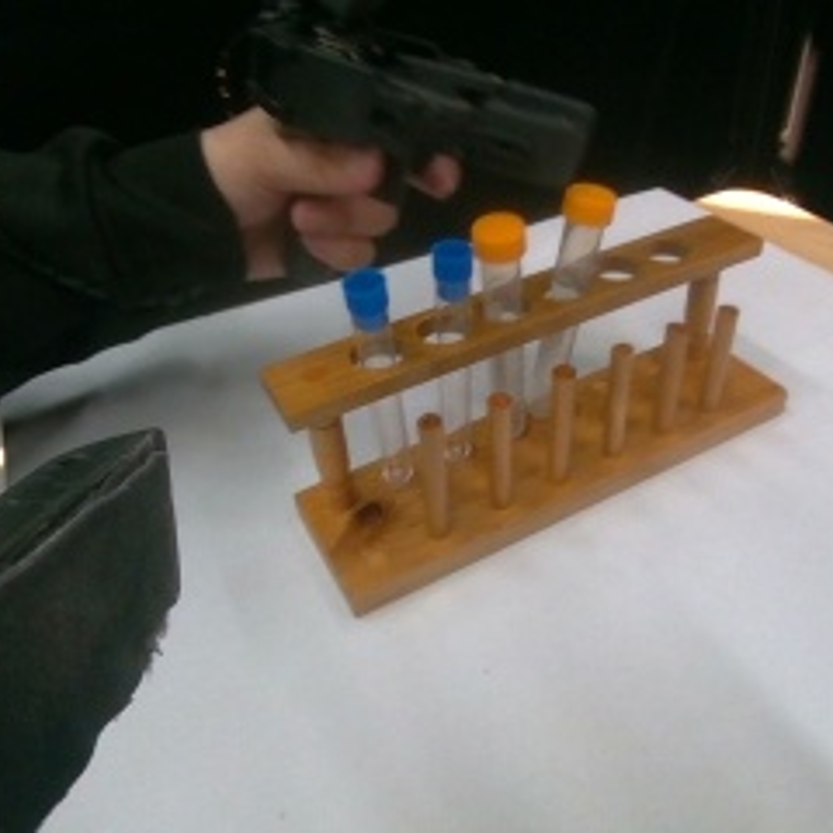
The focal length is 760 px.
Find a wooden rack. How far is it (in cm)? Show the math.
Pixel: (678, 397)
Edges: (298, 496), (733, 333)
Size in the image = sqrt((733 - 298)^2 + (496 - 333)^2) = 465 px
Actual size: about 21.0 cm
Depth = focal length * actual size / size in the image = 760 * 21.0 / 465 = 34.3 cm
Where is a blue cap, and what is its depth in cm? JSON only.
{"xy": [452, 251], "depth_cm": 28.5}
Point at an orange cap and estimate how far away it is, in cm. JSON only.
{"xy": [498, 234], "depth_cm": 28.8}
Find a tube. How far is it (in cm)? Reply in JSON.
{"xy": [366, 286], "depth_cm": 26.8}
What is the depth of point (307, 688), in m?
0.279
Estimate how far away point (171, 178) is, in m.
0.326
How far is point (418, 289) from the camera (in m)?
0.510
